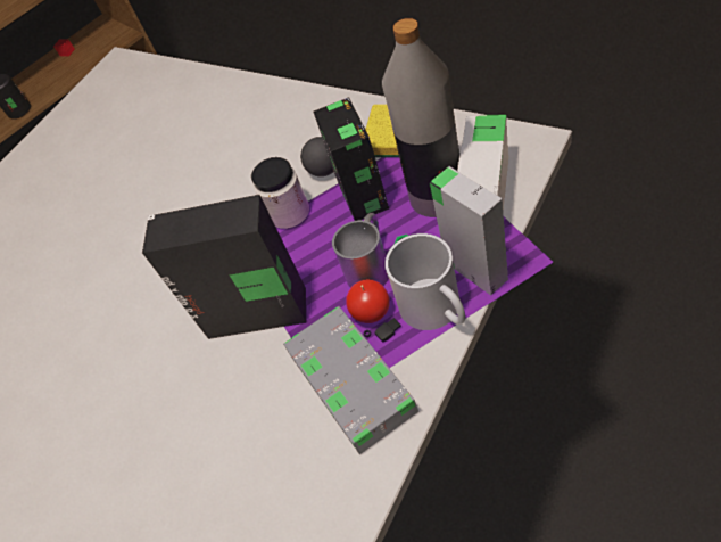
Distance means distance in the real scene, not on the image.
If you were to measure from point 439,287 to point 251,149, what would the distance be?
0.533m

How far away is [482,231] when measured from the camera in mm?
842

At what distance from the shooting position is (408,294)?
2.878ft

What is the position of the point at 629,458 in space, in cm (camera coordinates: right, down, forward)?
(62.1, 43.2, 158.3)

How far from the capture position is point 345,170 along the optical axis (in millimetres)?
996

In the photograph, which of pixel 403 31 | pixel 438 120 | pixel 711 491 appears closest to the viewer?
pixel 403 31

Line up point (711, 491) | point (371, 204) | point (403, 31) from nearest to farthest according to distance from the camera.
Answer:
point (403, 31) → point (371, 204) → point (711, 491)

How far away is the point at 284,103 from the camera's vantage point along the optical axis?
4.268ft

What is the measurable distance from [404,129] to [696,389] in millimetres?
1140

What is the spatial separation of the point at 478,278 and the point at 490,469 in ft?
2.767

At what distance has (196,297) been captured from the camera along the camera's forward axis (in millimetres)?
927

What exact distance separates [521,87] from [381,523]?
1918mm

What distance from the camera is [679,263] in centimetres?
185.1

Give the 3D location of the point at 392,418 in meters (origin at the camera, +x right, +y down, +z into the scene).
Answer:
(0.040, 0.181, 0.844)

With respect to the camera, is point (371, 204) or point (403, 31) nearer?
point (403, 31)

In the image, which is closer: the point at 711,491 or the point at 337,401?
the point at 337,401

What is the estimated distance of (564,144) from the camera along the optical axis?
108.9 cm

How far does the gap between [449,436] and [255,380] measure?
876 millimetres

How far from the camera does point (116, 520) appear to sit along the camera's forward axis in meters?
0.876

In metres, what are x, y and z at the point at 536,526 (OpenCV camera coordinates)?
(0.395, 0.573, 1.539)

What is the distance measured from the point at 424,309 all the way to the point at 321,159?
346mm

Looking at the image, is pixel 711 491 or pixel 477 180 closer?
pixel 477 180

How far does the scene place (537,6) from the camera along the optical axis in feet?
8.645
